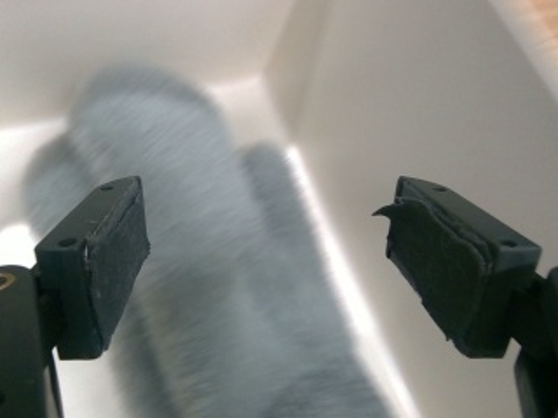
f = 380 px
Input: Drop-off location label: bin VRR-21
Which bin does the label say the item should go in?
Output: The label says it should go in bin VRR-21.
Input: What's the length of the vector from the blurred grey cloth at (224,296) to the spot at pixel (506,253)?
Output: 12.8 centimetres
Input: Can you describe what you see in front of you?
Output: I'm looking down into a pale, straight-sided container with something soft and fuzzy, grey in colour, lying at the bottom. The two fingers of my gripper are in the foreground, and the material on one of them looks frayed. The background is blurry, so I can't make out exactly what the soft item is.
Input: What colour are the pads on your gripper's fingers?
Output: The pads on my gripper's fingers are black.
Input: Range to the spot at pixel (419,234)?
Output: 9.8 centimetres
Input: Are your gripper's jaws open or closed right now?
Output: Open
